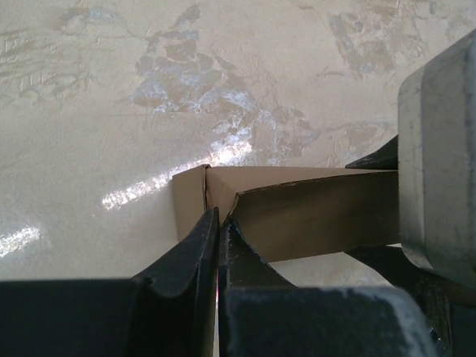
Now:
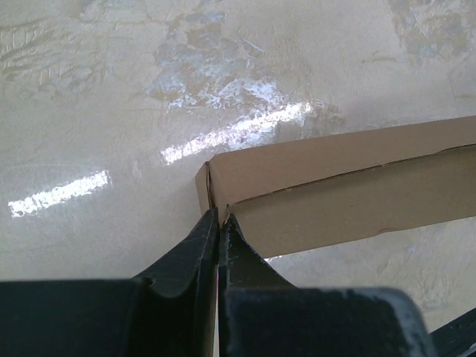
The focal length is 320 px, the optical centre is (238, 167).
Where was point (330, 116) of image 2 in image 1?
[296, 120]
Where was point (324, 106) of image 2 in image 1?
[290, 112]
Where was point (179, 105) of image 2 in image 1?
[163, 110]
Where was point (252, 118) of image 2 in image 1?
[230, 122]
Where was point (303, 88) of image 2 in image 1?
[272, 96]
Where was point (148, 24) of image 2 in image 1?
[129, 38]
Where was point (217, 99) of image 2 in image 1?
[197, 105]
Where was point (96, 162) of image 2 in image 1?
[82, 166]
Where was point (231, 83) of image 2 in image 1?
[208, 91]
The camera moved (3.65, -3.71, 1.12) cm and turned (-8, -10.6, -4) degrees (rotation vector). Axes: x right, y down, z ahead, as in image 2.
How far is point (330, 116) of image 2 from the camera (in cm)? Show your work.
In image 1: (296, 120)
Lens distortion: small
With the camera's turn undone = (296, 120) rotated by (8, 10.6, 4) degrees = (368, 76)
Disparity in y = 76 − 116 = -40 px
Pixels from centre = 76 − 167 = -91 px
Depth = (focal length × move down − pixels from centre × move ahead) / disparity = (320 × (-3.71) − (-91) × 1.12) / (-40) = (-1187.2 − (-101.92)) / (-40) = -1085.28 / (-40) = 27.1 cm
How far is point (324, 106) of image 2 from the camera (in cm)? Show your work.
In image 1: (290, 112)
Lens distortion: small
With the camera's turn undone = (290, 112) rotated by (8, 10.6, 4) degrees = (362, 67)
Disparity in y = 67 − 106 = -39 px
Pixels from centre = 67 − 167 = -100 px
Depth = (focal length × move down − pixels from centre × move ahead) / disparity = (320 × (-3.71) − (-100) × 1.12) / (-39) = (-1187.2 − (-112)) / (-39) = -1075.2 / (-39) = 27.6 cm
